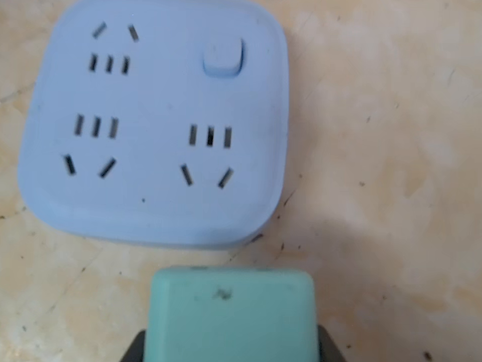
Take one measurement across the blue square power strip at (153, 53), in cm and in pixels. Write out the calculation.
True span ~ 9.7 cm
Endpoints: (50, 38), (288, 73)
Apparent span = sqrt((288 - 50)**2 + (73 - 38)**2) = 241 px
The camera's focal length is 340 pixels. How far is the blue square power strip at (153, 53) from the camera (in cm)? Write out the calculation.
Depth = focal length * true span / apparent span = 340 * 9.7 / 241 = 13.7 cm
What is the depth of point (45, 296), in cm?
13.6
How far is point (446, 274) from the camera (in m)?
0.14
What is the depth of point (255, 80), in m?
0.13
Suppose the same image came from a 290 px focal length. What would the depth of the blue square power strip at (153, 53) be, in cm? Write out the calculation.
Depth = focal length * true span / apparent span = 290 * 9.7 / 241 = 11.7 cm
